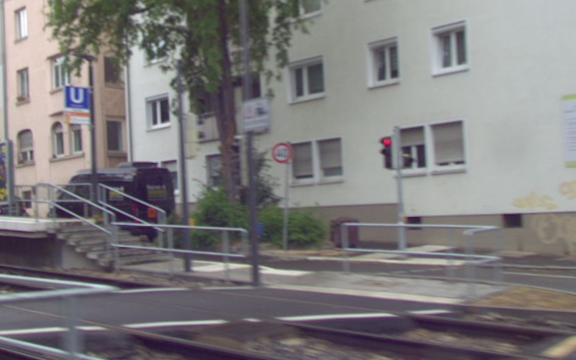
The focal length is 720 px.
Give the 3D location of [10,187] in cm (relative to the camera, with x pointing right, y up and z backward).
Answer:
(-815, -20, -2029)

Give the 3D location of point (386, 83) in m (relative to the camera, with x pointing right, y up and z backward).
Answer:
(3.02, 2.94, -23.10)

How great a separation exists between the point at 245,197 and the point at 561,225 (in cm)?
908

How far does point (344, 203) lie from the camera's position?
2385cm

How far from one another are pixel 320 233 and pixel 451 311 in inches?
456

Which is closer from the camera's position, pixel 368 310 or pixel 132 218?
pixel 368 310

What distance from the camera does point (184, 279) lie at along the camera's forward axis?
13541mm

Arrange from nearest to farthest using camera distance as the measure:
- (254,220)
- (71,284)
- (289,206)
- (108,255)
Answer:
(71,284) → (108,255) → (254,220) → (289,206)

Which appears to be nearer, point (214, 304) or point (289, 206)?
point (214, 304)

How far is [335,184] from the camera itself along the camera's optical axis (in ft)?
79.9

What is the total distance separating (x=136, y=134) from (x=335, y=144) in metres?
10.6

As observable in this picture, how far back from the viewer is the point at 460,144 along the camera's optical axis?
2145cm

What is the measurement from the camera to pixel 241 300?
11.0 metres

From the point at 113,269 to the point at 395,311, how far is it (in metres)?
7.13

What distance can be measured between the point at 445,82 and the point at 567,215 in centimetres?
498

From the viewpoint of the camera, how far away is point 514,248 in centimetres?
2025

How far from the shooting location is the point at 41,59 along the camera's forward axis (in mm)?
36404

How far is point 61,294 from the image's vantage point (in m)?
11.4

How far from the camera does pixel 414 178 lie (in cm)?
2229

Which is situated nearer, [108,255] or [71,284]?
[71,284]

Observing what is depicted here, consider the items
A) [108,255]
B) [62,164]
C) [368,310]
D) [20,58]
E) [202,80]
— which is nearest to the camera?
[368,310]

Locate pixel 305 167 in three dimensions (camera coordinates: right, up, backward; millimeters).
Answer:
(547, 441, -25109)

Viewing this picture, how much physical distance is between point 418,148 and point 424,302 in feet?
40.2
